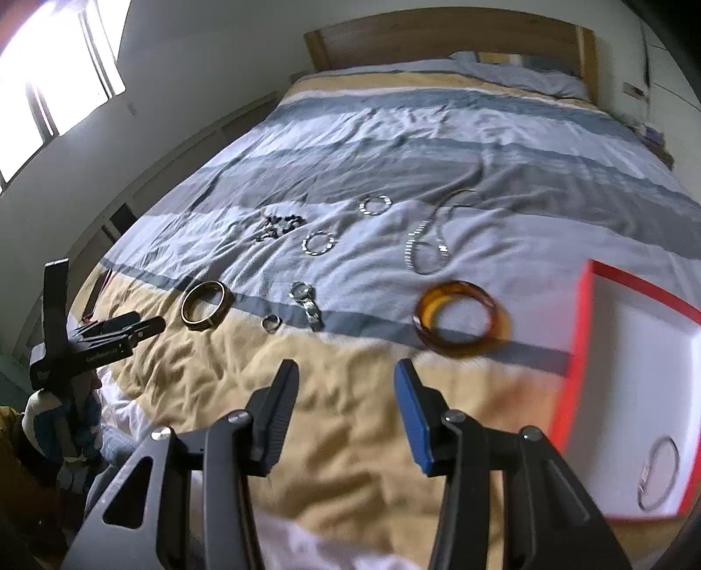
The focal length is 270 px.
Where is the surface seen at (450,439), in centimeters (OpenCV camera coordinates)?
(3.3, 4.5, 7.1)

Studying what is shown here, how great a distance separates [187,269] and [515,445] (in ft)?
1.46

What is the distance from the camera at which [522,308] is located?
20.8cm

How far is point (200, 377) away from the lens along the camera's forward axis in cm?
23.8

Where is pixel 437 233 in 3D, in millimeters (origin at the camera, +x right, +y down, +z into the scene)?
(104, -70, 293)

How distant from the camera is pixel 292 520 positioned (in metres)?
0.15

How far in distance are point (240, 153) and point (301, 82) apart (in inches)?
35.13

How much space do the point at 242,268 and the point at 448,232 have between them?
26.4 cm

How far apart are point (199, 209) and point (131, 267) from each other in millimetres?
211

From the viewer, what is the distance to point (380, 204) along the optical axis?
0.35m

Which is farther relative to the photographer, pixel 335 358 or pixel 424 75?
pixel 424 75

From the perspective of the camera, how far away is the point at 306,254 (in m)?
0.32

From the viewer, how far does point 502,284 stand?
0.23m

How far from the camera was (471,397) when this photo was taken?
17.0cm

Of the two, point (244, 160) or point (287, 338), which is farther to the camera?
point (244, 160)

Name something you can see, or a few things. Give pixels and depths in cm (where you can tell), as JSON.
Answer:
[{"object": "watch", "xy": [307, 301], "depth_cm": 27.7}, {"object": "silver chain", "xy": [427, 246]}, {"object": "small ring", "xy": [270, 322]}, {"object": "dark beaded bracelet", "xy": [281, 226]}, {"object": "amber bangle", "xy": [460, 318]}, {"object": "red box", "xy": [578, 351]}]

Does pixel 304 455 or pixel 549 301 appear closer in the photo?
pixel 304 455

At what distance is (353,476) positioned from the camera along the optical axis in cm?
15.7
